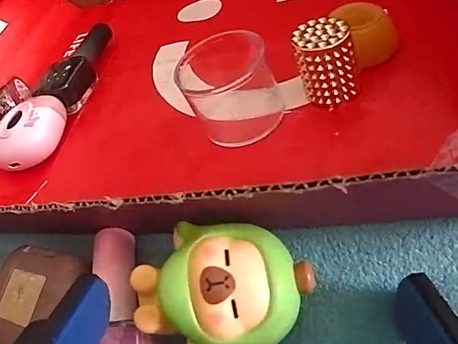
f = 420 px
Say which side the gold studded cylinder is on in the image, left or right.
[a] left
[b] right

[b] right

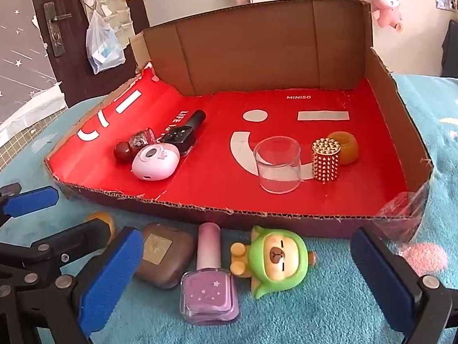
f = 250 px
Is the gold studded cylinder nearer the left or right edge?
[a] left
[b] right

[b] right

